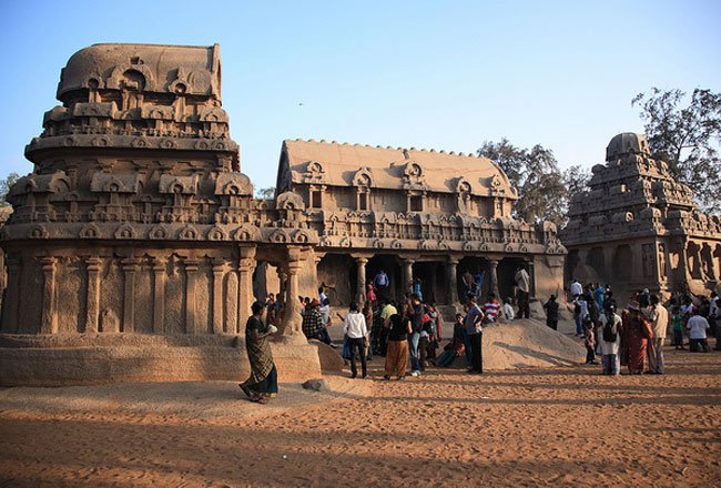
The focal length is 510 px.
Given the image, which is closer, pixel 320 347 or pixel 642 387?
pixel 642 387

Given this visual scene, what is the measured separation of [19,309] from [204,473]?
6.84 metres

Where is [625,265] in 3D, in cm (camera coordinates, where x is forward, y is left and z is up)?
(2938, -1510, -123)

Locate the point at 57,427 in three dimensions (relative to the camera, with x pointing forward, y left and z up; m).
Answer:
(7.13, 4.20, -2.54)

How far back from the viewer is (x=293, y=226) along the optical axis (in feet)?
35.9

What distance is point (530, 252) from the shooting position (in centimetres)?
2516

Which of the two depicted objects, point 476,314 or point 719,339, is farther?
point 719,339

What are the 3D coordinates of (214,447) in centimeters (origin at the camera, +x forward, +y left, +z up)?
(625, 177, -247)

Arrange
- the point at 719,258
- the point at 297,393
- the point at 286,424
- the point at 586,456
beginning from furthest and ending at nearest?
the point at 719,258, the point at 297,393, the point at 286,424, the point at 586,456

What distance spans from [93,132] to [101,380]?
5268mm

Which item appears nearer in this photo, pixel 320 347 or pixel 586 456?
pixel 586 456

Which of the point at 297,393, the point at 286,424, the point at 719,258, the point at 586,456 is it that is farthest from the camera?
the point at 719,258

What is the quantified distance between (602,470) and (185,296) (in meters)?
7.89

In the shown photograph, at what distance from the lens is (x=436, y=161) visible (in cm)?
2981

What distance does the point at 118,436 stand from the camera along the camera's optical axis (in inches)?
263

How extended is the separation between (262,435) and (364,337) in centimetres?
429

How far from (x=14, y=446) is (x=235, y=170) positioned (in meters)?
9.00

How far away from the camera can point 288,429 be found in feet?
22.9

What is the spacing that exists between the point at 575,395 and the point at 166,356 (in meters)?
7.42

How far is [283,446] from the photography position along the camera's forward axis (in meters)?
6.30

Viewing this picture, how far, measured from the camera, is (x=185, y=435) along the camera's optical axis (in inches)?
266

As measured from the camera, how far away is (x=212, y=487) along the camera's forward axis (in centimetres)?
505

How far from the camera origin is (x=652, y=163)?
1265 inches
